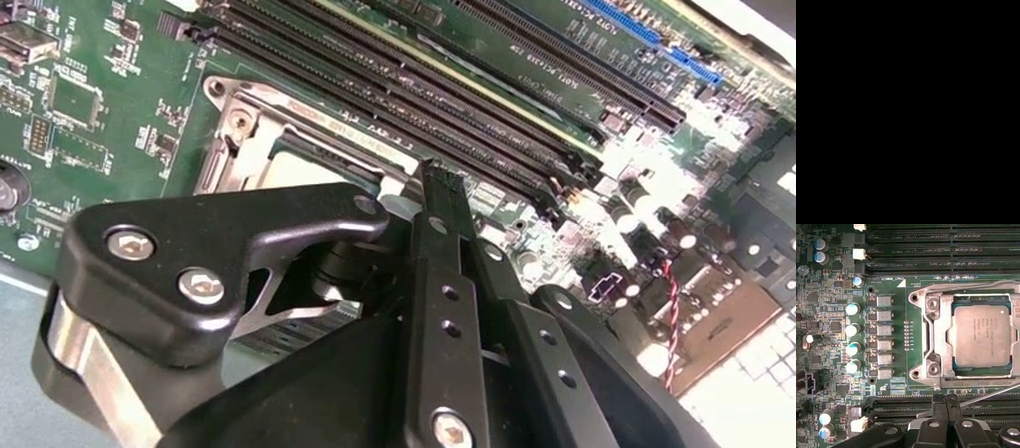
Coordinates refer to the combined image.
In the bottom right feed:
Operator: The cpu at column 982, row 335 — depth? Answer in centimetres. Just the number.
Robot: 18.4
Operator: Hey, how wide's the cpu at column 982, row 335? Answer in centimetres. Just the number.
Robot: 4.5
